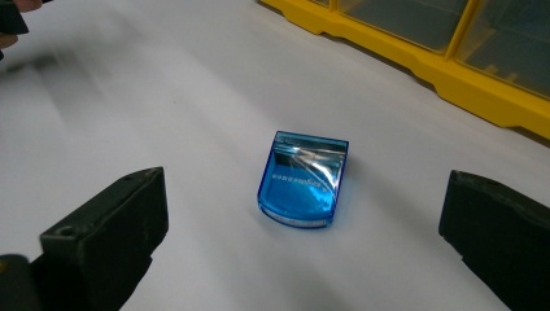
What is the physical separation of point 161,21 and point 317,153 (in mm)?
304

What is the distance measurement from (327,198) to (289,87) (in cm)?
12.7

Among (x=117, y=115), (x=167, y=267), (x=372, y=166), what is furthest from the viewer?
(x=117, y=115)

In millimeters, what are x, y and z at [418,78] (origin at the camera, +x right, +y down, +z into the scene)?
(124, -67, 243)

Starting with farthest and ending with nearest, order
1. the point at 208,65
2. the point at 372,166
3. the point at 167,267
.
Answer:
the point at 208,65
the point at 372,166
the point at 167,267

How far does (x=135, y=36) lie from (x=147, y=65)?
0.071 metres

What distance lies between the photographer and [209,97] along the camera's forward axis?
0.853 feet

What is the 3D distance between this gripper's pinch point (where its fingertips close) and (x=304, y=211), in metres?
0.058

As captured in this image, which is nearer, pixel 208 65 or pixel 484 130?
pixel 484 130

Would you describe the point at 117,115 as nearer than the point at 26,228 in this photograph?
No

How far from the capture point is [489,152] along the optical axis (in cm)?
19.1

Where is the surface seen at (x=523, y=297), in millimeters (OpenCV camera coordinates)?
(59, 33, 66)

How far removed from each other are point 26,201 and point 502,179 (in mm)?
336

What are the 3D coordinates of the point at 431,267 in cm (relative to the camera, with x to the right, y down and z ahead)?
(8.5, 6.1, 15.3)

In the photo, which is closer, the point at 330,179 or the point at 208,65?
the point at 330,179

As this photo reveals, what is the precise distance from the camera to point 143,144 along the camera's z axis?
23.5 centimetres

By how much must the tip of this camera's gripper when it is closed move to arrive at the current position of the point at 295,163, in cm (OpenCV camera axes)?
(0.4, -0.1, 6.6)

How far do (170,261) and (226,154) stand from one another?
84 millimetres

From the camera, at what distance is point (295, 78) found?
0.858ft

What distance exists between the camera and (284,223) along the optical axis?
174mm

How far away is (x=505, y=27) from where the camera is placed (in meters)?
0.177

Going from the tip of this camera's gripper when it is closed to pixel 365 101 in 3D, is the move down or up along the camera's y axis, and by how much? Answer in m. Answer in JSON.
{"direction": "up", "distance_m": 0.051}

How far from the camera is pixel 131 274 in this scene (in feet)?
0.225

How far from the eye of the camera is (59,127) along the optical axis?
0.853 feet

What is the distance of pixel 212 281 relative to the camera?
162 millimetres

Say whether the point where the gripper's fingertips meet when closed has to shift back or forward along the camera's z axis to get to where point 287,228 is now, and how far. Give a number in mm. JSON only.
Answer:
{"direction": "forward", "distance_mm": 63}

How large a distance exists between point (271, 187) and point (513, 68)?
178mm
